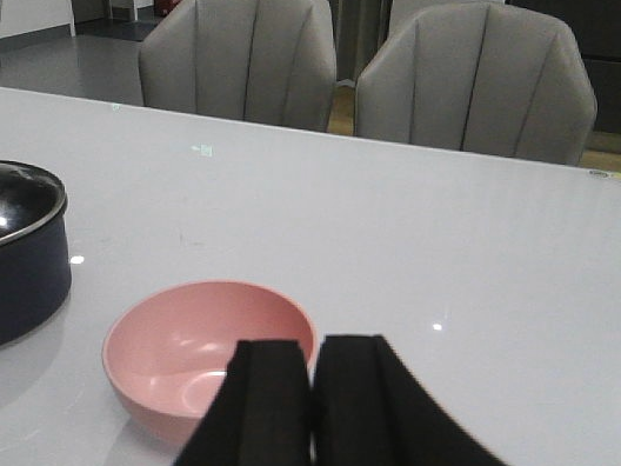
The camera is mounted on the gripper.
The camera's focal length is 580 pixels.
How far from the camera would you say the surface at (412, 212) is? (in m) Digits only.
0.692
Checking: how far is the surface at (471, 240) from my camera right now? (in m) Digits only.
0.639
Which is the more faraway one, the surface at (80, 134) or the surface at (619, 380)?
surface at (80, 134)
closer to camera: the surface at (255, 101) or the surface at (98, 147)?
surface at (98, 147)
Estimate the true distance between the surface at (255, 101) and the surface at (80, 134). (in m) Digits only.
0.641
In this image, is the surface at (253, 125) over 2.1 m away from the camera?
No
Tell me the distance between the surface at (412, 212) and the surface at (98, 147). (in m) Digits only.
0.445
